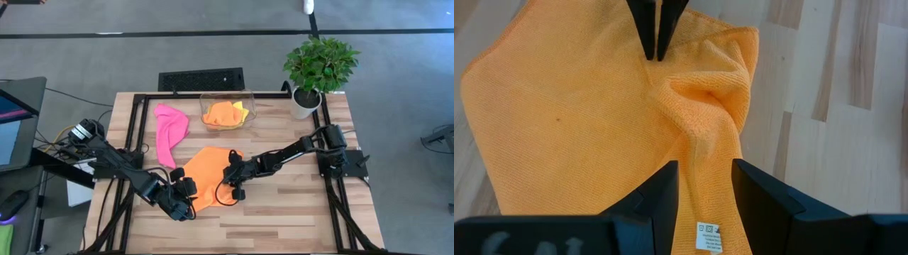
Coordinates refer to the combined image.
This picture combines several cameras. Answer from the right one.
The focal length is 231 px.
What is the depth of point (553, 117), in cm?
22.4
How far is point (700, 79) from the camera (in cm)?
18.9
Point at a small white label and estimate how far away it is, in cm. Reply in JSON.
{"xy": [708, 237], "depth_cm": 19.4}
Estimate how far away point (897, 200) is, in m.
0.211
